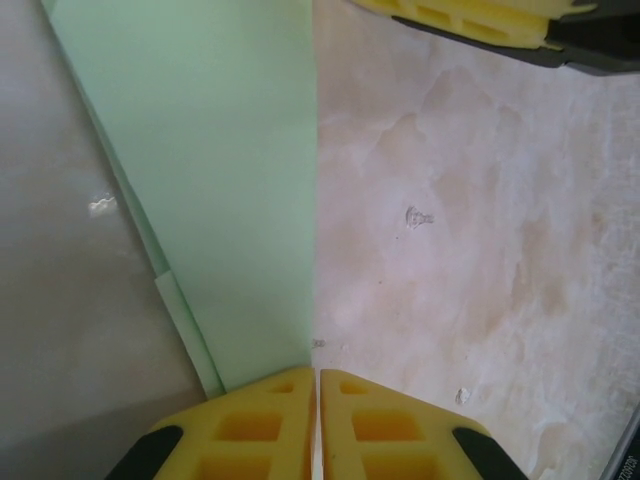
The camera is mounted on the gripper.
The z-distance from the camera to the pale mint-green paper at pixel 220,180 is 7.7 centimetres.
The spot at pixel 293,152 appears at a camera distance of 8.7 centimetres.
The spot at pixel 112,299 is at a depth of 6.7 centimetres.
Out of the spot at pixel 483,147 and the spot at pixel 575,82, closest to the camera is the spot at pixel 483,147.
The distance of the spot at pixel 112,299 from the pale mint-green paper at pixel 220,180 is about 2.9 centimetres.
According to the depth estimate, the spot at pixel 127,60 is 6.5 centimetres from the camera.
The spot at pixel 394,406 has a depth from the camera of 7.1 centimetres.
